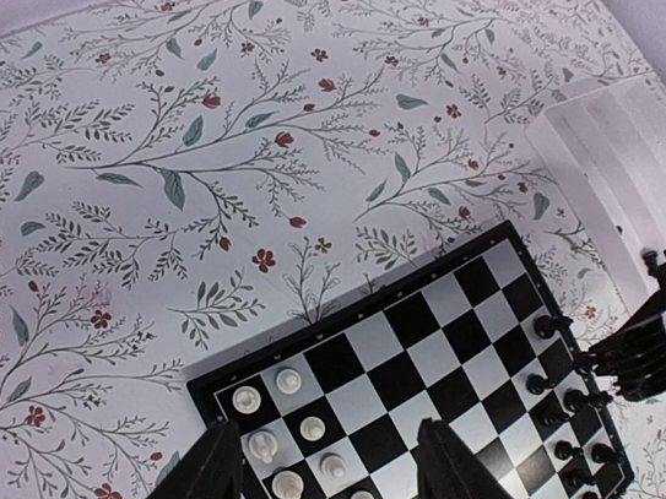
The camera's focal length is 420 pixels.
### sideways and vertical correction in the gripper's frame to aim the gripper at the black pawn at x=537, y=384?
Right by 0.159 m / down by 0.141 m.

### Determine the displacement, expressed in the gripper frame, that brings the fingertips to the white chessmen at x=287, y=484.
Left by 0.026 m / down by 0.154 m / forward by 0.073 m.

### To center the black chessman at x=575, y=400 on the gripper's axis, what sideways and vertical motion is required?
Right by 0.197 m / down by 0.156 m.

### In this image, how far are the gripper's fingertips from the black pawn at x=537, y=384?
0.254 m.

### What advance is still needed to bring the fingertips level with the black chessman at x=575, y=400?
0.128 m.

